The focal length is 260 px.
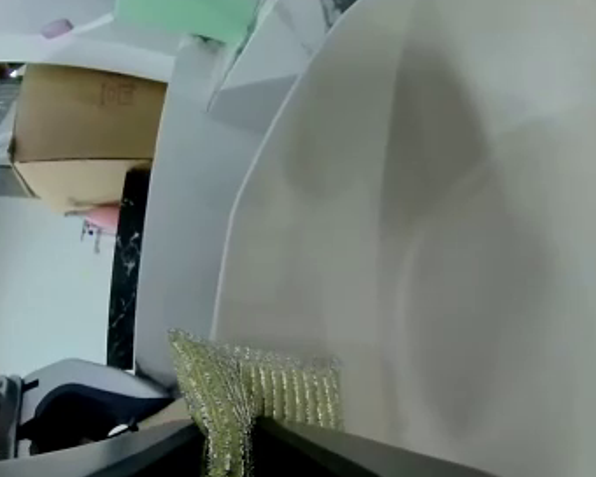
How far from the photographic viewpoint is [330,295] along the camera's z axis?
5.79 inches

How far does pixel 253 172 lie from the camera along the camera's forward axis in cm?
14.6

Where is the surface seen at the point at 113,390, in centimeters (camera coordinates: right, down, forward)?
(-10.8, 8.8, 11.6)

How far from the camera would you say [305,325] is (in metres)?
0.137

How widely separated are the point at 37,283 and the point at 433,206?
7.526 feet

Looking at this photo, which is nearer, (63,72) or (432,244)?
(432,244)

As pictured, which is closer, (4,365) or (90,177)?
(90,177)

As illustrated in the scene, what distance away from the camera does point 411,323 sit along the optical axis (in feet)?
0.463

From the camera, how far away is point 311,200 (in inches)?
6.10

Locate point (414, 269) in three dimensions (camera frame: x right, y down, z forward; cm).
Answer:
(6.7, 1.6, 15.1)

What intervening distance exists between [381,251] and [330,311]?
0.047m

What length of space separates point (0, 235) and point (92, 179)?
171.4 cm

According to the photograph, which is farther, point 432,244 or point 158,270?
point 158,270

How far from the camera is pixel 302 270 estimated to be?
146 mm

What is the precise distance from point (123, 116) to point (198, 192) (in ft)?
1.730

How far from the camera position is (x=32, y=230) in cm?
138.2

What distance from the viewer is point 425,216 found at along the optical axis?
15.7 cm

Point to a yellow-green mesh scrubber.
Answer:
[253,395]
